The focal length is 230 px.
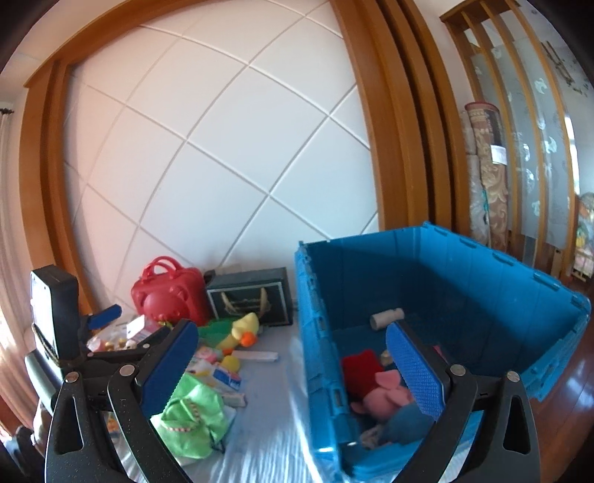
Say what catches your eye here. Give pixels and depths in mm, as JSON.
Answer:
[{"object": "pale cover", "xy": [267, 438], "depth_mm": 357}, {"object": "crate", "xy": [319, 334], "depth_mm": 238}, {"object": "pink pig plush", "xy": [385, 389], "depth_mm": 357}, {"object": "white bottle", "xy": [385, 318], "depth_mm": 625}, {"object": "red plush", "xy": [362, 367], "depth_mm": 414}]

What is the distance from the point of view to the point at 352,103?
0.80 meters

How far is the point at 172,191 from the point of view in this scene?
2.711 feet

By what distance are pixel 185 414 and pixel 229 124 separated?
95.5 centimetres

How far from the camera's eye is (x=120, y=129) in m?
0.70

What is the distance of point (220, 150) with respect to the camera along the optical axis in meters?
0.81

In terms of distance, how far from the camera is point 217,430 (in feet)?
1.10

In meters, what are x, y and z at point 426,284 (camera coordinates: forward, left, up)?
(0.596, -0.401, -0.094)

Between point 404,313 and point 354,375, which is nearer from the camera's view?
point 354,375

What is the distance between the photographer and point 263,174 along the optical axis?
85.6cm

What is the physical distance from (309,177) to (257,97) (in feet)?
1.33

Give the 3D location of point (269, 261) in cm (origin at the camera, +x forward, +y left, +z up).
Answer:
(95.6, 9.8, -3.5)

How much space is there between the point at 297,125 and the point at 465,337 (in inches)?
36.02

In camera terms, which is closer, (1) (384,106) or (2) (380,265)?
(2) (380,265)

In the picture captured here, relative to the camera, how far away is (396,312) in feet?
2.08

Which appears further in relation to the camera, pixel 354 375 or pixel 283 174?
pixel 283 174

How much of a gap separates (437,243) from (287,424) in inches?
22.99

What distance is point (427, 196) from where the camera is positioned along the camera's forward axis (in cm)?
79.6
